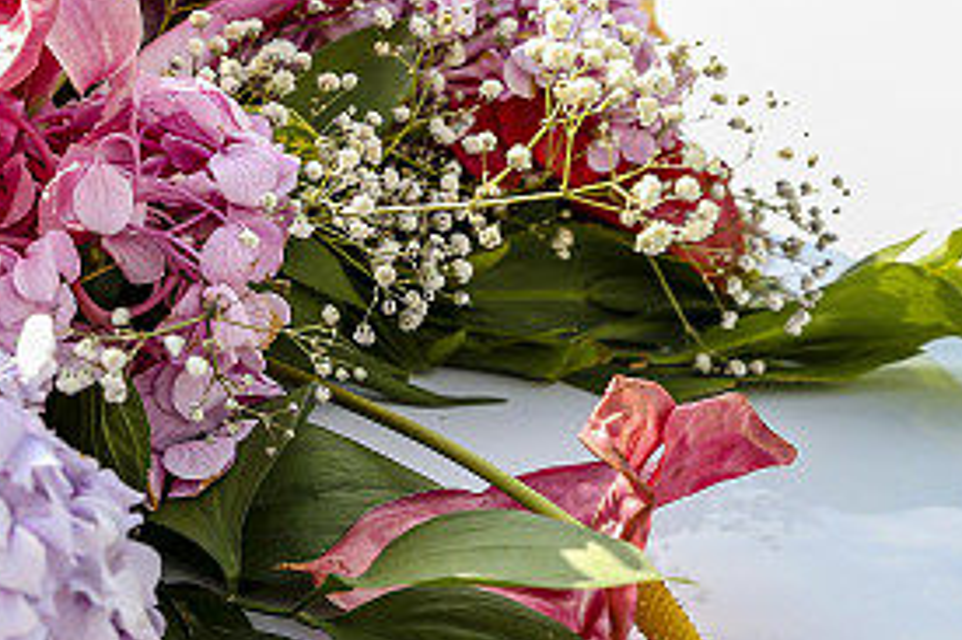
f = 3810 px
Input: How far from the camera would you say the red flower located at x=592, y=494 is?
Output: about 99.5 cm
